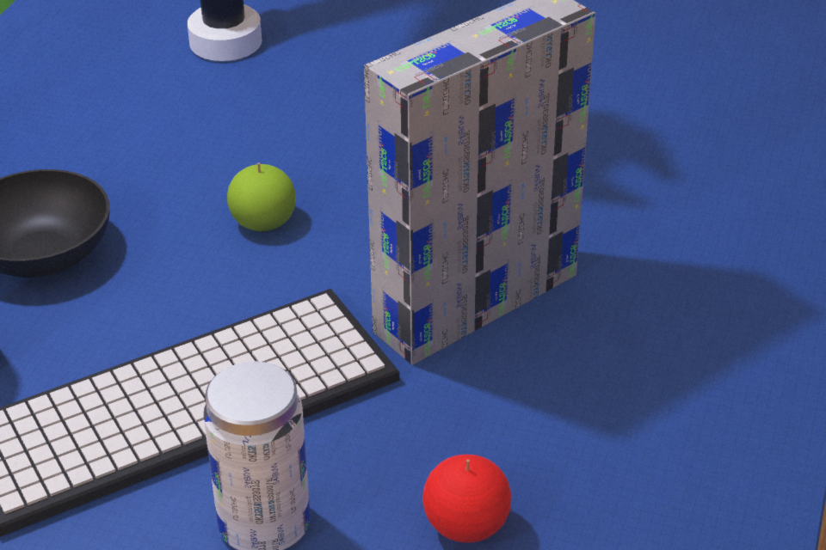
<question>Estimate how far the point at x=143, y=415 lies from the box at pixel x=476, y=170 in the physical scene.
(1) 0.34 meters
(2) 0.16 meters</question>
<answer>1</answer>
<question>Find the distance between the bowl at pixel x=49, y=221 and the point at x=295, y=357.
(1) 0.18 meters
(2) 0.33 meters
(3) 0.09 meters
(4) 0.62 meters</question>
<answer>2</answer>
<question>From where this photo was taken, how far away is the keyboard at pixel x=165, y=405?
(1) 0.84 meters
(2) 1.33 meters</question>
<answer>2</answer>
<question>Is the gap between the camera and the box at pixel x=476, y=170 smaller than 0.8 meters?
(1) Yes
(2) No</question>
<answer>2</answer>
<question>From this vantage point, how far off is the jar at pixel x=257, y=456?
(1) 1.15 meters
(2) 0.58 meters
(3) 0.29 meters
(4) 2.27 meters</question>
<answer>1</answer>
